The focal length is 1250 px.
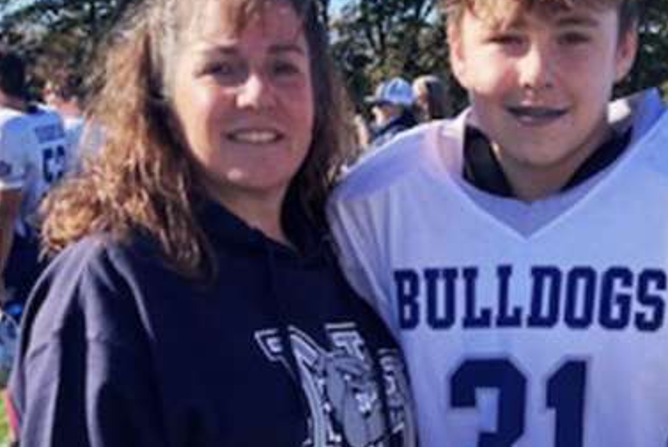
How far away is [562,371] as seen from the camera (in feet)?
6.00

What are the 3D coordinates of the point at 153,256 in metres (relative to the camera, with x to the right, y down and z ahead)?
(-0.24, 0.04, 1.65)

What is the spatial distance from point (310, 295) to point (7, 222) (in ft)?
15.2

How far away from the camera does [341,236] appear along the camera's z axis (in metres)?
1.99

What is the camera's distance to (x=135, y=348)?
1.57 m

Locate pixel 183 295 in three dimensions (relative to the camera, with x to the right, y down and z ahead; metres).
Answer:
(-0.20, 0.09, 1.64)

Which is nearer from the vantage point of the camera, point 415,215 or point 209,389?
point 209,389

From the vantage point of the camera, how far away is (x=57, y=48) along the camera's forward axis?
4503cm

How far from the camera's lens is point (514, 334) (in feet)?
6.05

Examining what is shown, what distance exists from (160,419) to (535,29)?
782 mm

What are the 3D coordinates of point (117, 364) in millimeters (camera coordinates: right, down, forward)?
(-268, 175, 1551)

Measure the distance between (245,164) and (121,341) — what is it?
0.35 meters

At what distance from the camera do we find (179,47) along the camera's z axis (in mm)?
1813

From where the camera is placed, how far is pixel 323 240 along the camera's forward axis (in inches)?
77.0

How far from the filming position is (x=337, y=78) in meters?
2.06

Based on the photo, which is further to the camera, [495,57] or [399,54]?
[399,54]

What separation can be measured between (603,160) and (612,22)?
204 millimetres

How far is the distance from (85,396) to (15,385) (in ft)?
0.74

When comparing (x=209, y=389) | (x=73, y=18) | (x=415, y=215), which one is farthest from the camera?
(x=73, y=18)

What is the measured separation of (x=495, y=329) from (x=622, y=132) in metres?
0.37

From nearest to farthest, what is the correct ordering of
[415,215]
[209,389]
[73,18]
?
[209,389]
[415,215]
[73,18]

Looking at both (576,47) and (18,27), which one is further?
(18,27)

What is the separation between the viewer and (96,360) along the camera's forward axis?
155 cm
